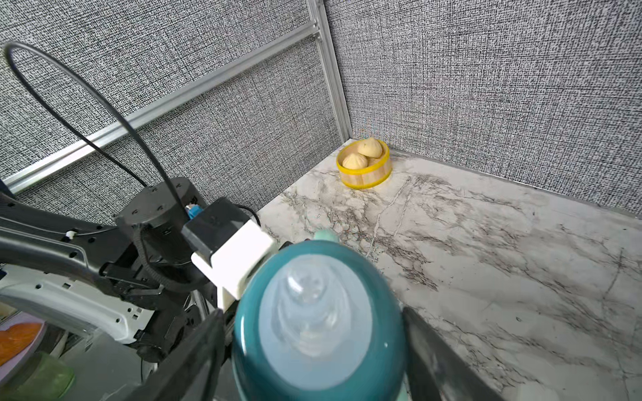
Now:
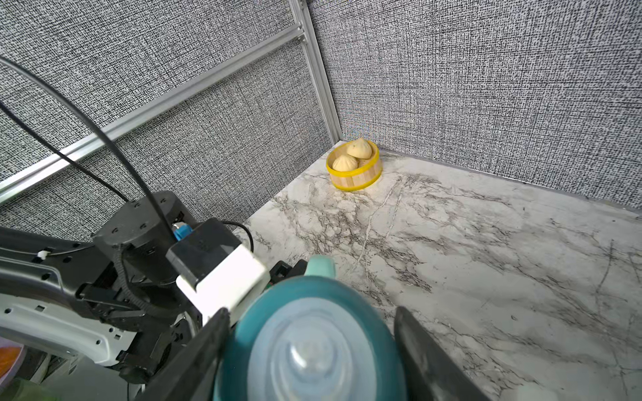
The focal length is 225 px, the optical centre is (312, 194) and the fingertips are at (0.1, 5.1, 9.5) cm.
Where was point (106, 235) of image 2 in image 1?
[126, 215]
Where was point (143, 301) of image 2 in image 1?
[161, 276]
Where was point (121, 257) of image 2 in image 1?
[140, 236]
